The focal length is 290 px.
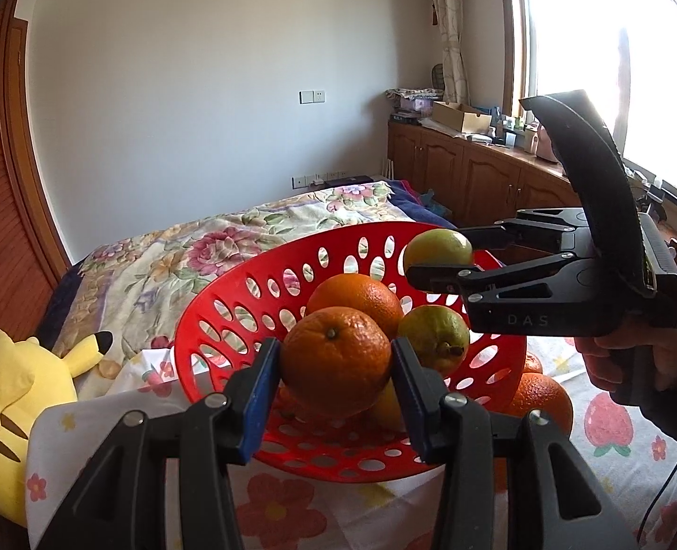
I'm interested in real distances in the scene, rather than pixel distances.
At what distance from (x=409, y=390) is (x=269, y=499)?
0.158 m

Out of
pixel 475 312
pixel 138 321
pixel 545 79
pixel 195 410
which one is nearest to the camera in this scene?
pixel 195 410

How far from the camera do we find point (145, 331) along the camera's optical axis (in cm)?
61.3

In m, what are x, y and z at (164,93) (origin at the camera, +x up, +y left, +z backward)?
(1.059, 1.016, -1.212)

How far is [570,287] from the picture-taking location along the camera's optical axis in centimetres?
9.8

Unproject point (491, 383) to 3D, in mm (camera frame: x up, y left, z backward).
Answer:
(-71, -100, -162)

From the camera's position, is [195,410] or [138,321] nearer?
[195,410]

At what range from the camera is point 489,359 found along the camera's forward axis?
18.5cm

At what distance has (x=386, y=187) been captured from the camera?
1.259 m

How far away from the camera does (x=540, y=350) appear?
253 mm

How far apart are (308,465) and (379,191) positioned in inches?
48.50

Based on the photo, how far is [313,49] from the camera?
1.414 meters

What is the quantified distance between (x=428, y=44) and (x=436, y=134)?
926 millimetres

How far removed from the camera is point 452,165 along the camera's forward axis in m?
1.494

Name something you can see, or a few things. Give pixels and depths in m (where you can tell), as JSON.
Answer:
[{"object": "red perforated basket", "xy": [246, 307], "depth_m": 0.237}, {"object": "yellow plush toy", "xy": [6, 401]}]

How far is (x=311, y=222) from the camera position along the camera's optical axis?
3.486ft

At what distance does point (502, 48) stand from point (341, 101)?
1.152 m

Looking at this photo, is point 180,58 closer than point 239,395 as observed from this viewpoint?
No
